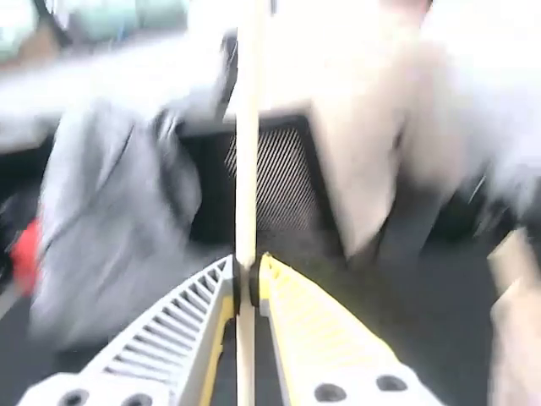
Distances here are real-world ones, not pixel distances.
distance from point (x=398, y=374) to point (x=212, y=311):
1.9 inches.
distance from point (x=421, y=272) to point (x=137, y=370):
15.4 inches.
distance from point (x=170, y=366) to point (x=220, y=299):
1.2 inches.
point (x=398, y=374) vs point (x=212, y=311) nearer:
Point (x=398, y=374).
